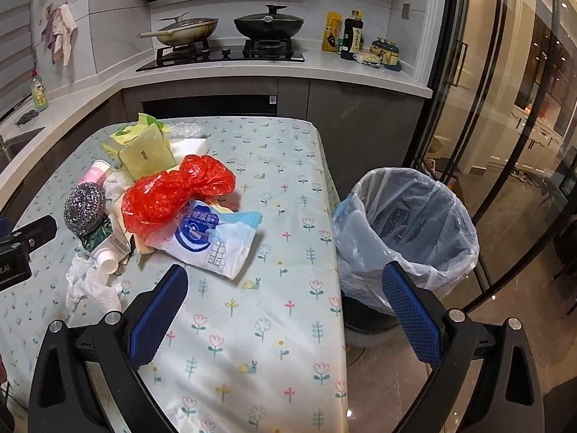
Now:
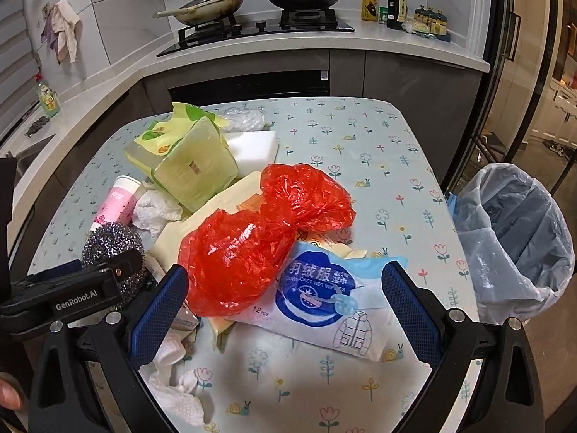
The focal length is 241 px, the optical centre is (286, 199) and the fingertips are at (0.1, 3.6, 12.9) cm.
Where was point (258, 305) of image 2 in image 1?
[164, 235]
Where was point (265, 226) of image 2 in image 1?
[168, 179]
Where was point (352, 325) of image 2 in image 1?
[215, 249]
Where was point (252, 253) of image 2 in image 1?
[160, 191]
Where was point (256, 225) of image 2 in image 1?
[163, 176]
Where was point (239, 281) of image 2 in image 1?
[150, 206]
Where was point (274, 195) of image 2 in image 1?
[183, 170]
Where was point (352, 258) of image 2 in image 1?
[226, 212]
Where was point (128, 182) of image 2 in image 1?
[101, 164]
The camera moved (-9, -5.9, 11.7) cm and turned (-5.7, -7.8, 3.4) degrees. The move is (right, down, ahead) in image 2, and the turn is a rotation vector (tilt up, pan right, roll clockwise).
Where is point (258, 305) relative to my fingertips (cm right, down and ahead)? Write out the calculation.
Match in image 1: (164, 235)
Lens distortion: large, but it mostly cancels out here
With the camera's turn undone = (164, 235) rotated by (5.7, 7.8, -3.4) degrees = (205, 215)
Disparity in y = 215 − 305 = -90 px
Pixels from centre = 215 − 199 = 16 px
Depth = (focal length × move down − pixels from centre × move ahead) ÷ disparity = (241 × (-5.9) − 16 × 11.7) ÷ (-90) = (-1421.9 − 187.2) ÷ (-90) = -1609.1 ÷ (-90) = 17.9 cm
Right of the camera ≈ -2.3 cm
Down from the camera ≈ 8.5 cm
From the fingertips = (right, down, depth) − fingertips = (-2.3, 8.5, 17.9) − (0.1, 3.6, 12.9) = (-2.4, 4.9, 5.0) cm
Is that point where the fingertips would close? no
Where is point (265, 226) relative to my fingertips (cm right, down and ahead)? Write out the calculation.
Match in image 1: (168, 179)
Lens distortion: small
With the camera's turn undone = (168, 179) rotated by (5.7, 7.8, -3.4) degrees = (204, 162)
Disparity in y = 162 − 226 = -64 px
Pixels from centre = 162 − 199 = -37 px
Depth = (focal length × move down − pixels from centre × move ahead) ÷ disparity = (241 × (-5.9) − (-37) × 11.7) ÷ (-64) = (-1421.9 − (-432.9)) ÷ (-64) = -989 ÷ (-64) = 15.5 cm
Right of the camera = (x − centre x) × depth ÷ focal length = (265 − 286) × 15.5 ÷ 241 = -1.4 cm
Down from the camera = (y − centre y) × depth ÷ focal length = (226 − 199) × 15.5 ÷ 241 = 1.7 cm
From the fingertips = (right, down, depth) − fingertips = (-1.4, 1.7, 15.5) − (0.1, 3.6, 12.9) = (-1.5, -1.9, 2.6) cm
Is that point where the fingertips would close? no
